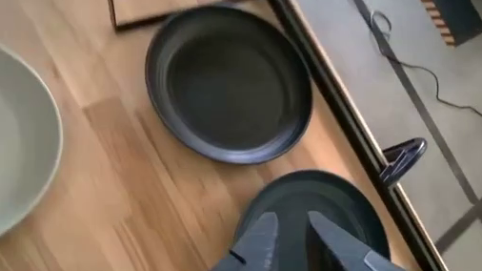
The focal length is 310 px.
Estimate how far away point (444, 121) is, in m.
1.81
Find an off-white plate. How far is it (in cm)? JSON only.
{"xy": [6, 117], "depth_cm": 28.0}
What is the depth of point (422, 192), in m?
1.62
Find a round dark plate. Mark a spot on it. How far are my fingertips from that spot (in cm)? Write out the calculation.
Where the fingertips would meet: pixel (292, 225), depth: about 10.9 cm
Round dark plate: pixel (229, 77), depth: about 37.2 cm
Ahead = object depth - fingertip depth = 37.2 - 10.9 = 26.3 cm
Right of the fingertips: about -5.1 cm
Down from the fingertips: about -13.2 cm
Total distance = sqrt(ahead^2 + right^2 + down^2) = sqrt(26.3^2 + (-5.1)^2 + (-13.2)^2) = 29.9 cm
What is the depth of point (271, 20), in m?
0.42
